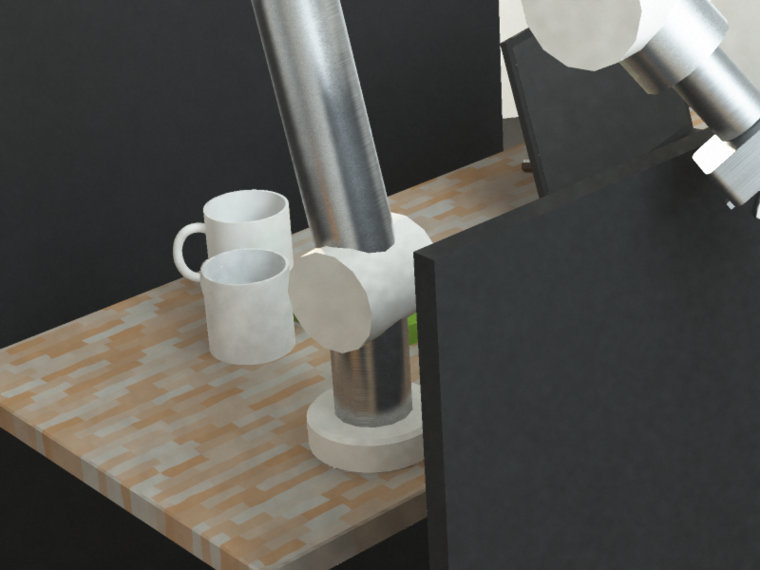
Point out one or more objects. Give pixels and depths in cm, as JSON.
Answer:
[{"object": "mug", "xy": [248, 308], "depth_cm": 180.5}]

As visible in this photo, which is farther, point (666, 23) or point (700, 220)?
point (700, 220)

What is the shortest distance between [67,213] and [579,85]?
63.9 centimetres

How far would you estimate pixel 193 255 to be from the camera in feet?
7.888

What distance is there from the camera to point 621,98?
218.1 centimetres

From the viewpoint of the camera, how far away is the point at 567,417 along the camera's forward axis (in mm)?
1318

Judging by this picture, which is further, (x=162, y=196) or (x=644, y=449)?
(x=162, y=196)

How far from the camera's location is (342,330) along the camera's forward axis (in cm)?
158.1

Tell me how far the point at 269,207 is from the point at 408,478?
46.6 centimetres

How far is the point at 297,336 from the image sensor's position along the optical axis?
1.882 meters

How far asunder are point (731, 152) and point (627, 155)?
947 mm

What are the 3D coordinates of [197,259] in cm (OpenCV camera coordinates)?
(-23.8, -3.3, 241.1)

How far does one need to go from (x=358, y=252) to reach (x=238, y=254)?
0.328 meters

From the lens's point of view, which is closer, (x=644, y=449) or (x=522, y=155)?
(x=644, y=449)

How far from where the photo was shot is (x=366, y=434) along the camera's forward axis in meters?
1.626

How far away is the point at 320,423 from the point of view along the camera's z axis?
1.648 meters

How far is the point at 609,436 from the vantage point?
4.455 ft

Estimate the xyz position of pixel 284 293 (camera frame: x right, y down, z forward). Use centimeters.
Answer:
(-9.4, 0.8, 182.4)
